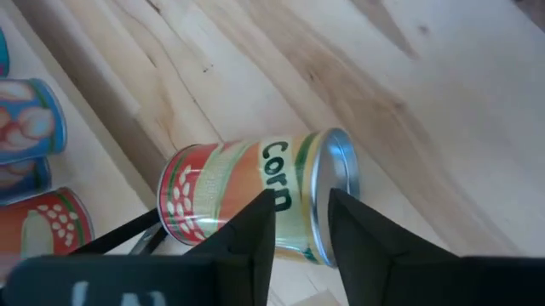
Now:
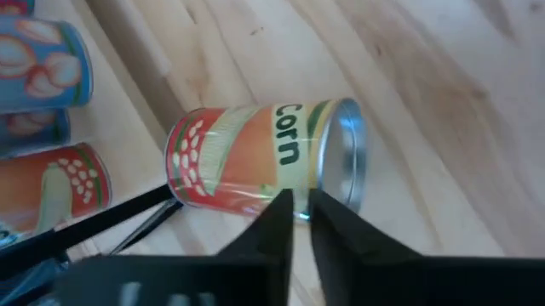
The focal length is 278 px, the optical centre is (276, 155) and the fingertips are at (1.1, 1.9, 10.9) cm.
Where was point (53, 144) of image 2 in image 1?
[34, 192]
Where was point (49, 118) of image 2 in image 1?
[29, 167]
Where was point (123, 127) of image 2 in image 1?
[97, 168]
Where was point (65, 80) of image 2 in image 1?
[39, 132]
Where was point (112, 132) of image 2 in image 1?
[89, 173]
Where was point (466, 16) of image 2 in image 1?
[374, 41]
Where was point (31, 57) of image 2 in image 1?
[4, 116]
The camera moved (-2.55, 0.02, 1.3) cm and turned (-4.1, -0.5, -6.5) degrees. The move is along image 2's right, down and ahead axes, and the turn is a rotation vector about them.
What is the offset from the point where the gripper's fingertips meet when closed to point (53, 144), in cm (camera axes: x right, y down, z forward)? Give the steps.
Same point in image 1: (34, 192)
Lens distortion: small, but the parallax is too slight for a reliable depth
Estimated depth ≈ 24.5 cm
Right of the camera ≈ -20.0 cm
Down from the camera ≈ -0.9 cm
Offset = (right, down, depth) - fingertips = (-20.0, -0.9, 24.5) - (1.1, 1.9, 10.9) = (-21.1, -2.8, 13.6) cm
Would the fingertips close on that exact spot? no
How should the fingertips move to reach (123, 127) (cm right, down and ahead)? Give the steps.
Same point in image 1: (97, 168)
Lens distortion: small
Corrected for the turn = (97, 168) rotated by (4.1, 0.5, 6.5) degrees = (101, 128)
Parallax in x = 101 - 123 = -22 px
Pixels from centre = 101 - 276 = -175 px
Depth = (focal length * move right - pixels from centre * move ahead) / parallax = (278 * (-2.55) - (-175) * 1.3) / (-22) = (-708.9 - (-227.5)) / (-22) = -481.4 / (-22) = 21.9 cm
Right of the camera = (x - centre x) * depth / focal length = (123 - 276) * 21.9 / 278 = -12.1 cm
Down from the camera = (y - centre y) * depth / focal length = (127 - 155) * 21.9 / 278 = -2.2 cm
Offset = (right, down, depth) - fingertips = (-12.1, -2.2, 21.9) - (1.1, 1.9, 10.9) = (-13.2, -4.1, 11.0) cm
Would the fingertips close on that exact spot? no
